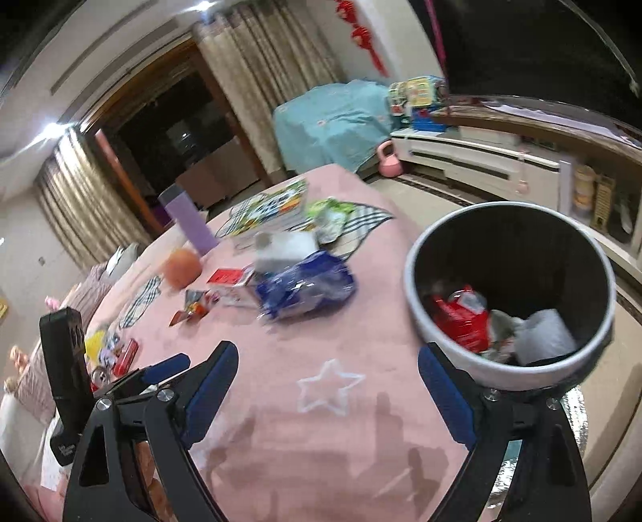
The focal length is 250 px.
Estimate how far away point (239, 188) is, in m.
3.552
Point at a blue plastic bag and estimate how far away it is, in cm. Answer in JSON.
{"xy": [319, 281], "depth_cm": 23.3}
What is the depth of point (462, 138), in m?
0.930
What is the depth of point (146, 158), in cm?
270.0
